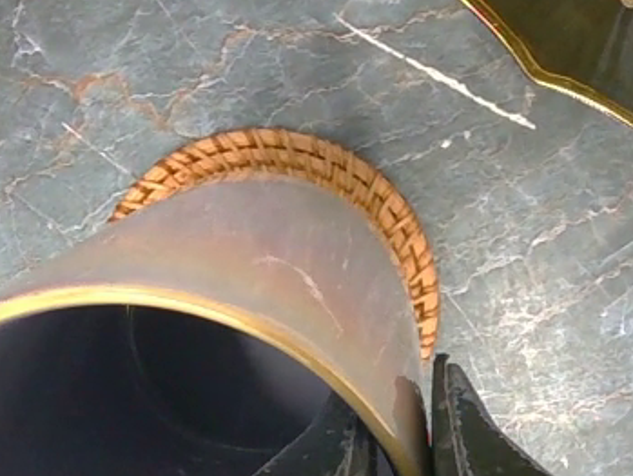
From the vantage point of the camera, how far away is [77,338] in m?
0.179

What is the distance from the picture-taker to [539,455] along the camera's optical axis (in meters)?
0.251

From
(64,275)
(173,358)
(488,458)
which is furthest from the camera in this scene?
(173,358)

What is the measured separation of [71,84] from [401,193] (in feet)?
0.345

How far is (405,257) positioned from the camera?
0.242m

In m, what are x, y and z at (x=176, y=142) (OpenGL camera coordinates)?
(-0.042, 0.029, -0.251)

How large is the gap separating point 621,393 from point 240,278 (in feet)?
0.580

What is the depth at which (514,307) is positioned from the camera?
0.809ft

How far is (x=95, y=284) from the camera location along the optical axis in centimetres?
10.8

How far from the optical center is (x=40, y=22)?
0.820 feet

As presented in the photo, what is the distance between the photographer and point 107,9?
24.8 centimetres

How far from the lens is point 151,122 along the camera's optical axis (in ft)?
0.822

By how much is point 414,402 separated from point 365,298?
32 mm

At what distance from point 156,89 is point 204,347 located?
0.085 metres

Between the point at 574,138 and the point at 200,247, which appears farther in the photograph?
the point at 574,138

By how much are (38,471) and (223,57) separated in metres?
0.136

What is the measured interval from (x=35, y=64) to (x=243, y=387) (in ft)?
0.393

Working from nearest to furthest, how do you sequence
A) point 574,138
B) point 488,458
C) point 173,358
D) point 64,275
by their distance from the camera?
1. point 488,458
2. point 64,275
3. point 173,358
4. point 574,138

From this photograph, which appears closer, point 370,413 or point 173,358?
point 370,413

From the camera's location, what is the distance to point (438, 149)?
0.243 m

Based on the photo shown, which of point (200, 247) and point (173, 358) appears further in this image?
point (173, 358)

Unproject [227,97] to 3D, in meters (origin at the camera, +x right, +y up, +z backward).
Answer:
(-0.026, 0.042, -0.247)

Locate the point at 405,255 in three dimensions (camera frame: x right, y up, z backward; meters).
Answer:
(0.028, -0.005, -0.242)
